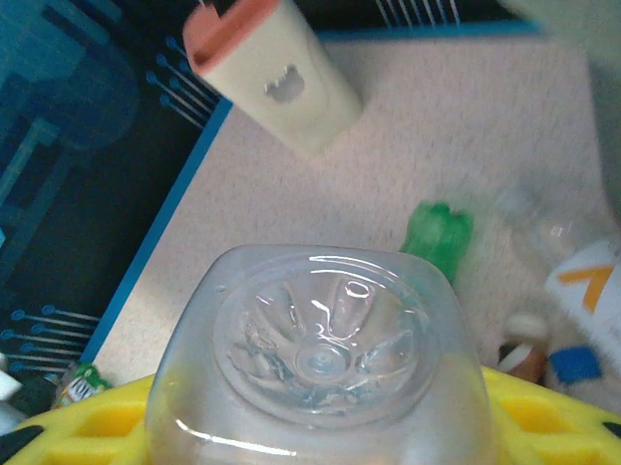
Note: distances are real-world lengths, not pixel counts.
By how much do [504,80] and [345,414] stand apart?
0.48 m

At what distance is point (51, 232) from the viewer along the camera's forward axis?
0.65 meters

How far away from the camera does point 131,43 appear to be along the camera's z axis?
0.65 metres

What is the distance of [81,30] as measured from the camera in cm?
59.3

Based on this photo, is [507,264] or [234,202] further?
[234,202]

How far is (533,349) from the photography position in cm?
30.2

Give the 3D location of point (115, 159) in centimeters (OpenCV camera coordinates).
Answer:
(-34.3, -12.7, 68.3)

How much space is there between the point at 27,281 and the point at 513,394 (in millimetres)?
766

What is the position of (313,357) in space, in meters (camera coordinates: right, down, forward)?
(0.001, 0.023, 0.071)

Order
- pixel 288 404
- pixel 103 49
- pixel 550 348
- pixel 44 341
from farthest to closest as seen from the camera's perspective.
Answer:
pixel 44 341 → pixel 103 49 → pixel 550 348 → pixel 288 404

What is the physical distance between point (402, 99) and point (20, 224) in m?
0.61

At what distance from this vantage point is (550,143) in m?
0.39

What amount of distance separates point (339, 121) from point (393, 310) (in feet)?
1.59

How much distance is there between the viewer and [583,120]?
376mm

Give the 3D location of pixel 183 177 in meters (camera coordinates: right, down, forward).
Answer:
(-0.243, -0.105, 0.749)

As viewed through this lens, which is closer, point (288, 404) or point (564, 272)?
point (288, 404)

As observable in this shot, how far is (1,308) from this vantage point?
0.63 meters

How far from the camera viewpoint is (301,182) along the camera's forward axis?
563 mm

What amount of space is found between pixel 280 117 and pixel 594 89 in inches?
13.34

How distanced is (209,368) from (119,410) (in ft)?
0.06

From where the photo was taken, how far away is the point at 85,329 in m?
0.73

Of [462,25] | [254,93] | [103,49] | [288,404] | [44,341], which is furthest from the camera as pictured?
[44,341]

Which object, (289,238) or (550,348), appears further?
(289,238)
